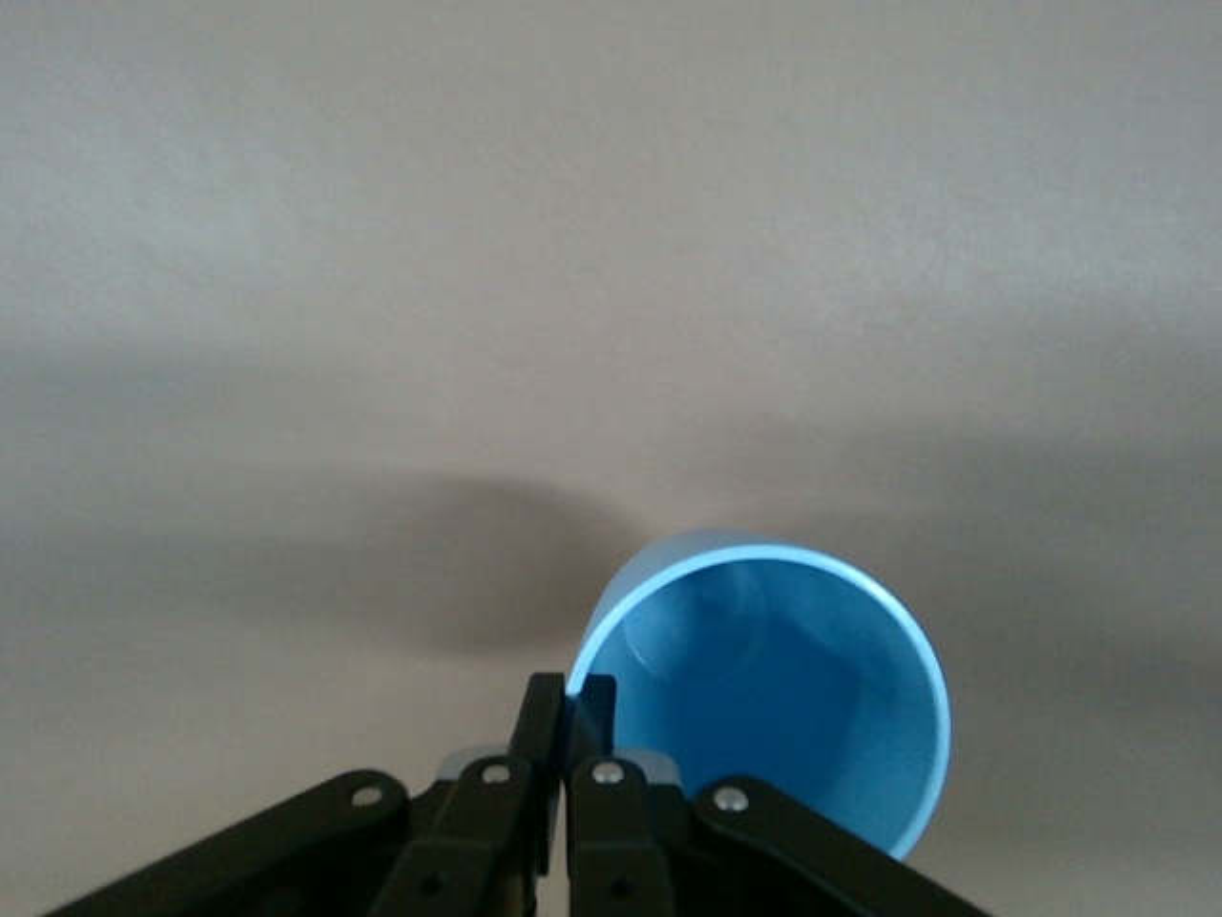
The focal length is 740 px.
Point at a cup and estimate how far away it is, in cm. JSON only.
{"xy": [793, 696], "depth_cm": 20.6}
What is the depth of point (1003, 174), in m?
0.297
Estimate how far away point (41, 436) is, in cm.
29.1
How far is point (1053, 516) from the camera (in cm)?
32.5
